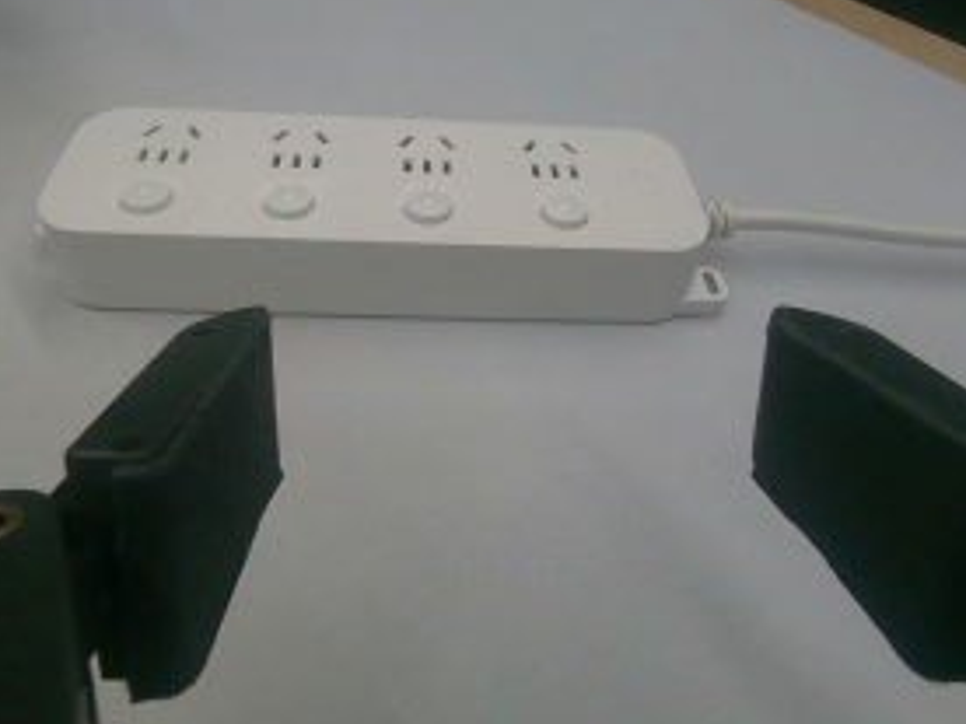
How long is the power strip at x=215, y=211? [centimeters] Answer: 19.9 centimeters
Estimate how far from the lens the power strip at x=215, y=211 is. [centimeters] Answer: 22.4 centimeters
